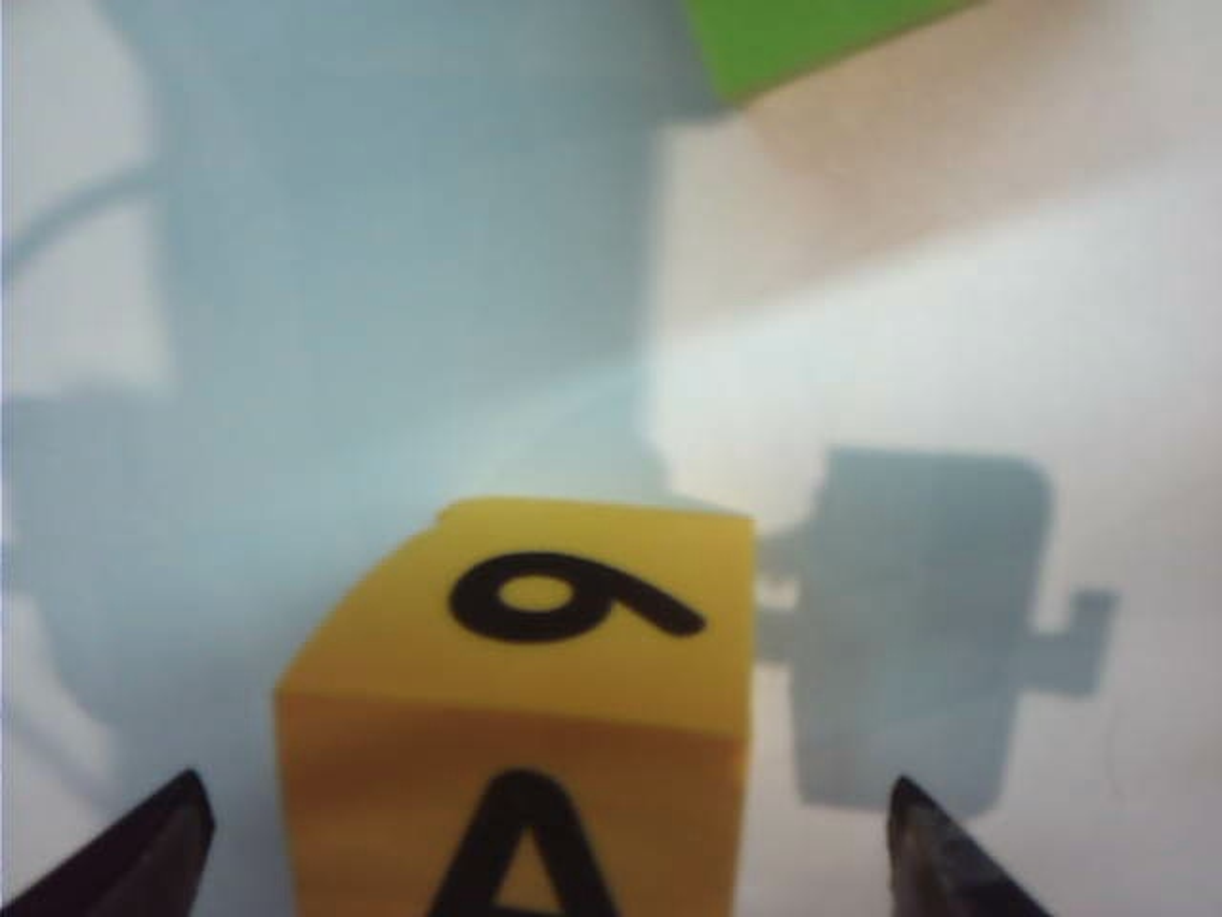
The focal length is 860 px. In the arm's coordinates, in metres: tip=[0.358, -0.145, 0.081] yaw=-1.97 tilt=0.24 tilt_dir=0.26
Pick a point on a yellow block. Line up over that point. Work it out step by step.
Yellow block: pixel (518, 709)
Going straight down, the gripper lands at: (542, 808)
Error right in the image ≈ 0.000 m
Error up in the image ≈ 0.016 m
Image right, in the arm's axes = (cos(yaw), sin(yaw)) = (cos(-1.97), sin(-1.97)) = (-0.389, -0.921)
Image up, in the arm's axes = (-sin(yaw), cos(yaw)) = (0.921, -0.389)
Move = error right × image right + error up × image up = 0.000 × (-0.389, -0.921) + 0.016 × (0.921, -0.389) = (0.015, -0.006) m
New position = tip + move = (0.358, -0.145) + (0.015, -0.006) = (0.373, -0.151) m
Distance to move = √(0.015² + (-0.006)²) = 0.016 m
Lined up already (within 0.02 m)? 0.016 < 0.02, so yes
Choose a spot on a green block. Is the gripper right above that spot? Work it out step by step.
Green block: pixel (802, 39)
Going straight down, the gripper lands at: (542, 808)
Error right in the image ≈ 0.021 m
Error up in the image ≈ 0.075 m
Image right, in the arm's axes = (cos(yaw), sin(yaw)) = (cos(-1.97), sin(-1.97)) = (-0.389, -0.921)
Image up, in the arm's axes = (-sin(yaw), cos(yaw)) = (0.921, -0.389)
Move = error right × image right + error up × image up = 0.021 × (-0.389, -0.921) + 0.075 × (0.921, -0.389) = (0.061, -0.049) m
New position = tip + move = (0.358, -0.145) + (0.061, -0.049) = (0.419, -0.194) m
Distance to move = √(0.061² + (-0.049)²) = 0.078 m
Lined up (within 0.02 m)? 0.078 ≥ 0.02, so no
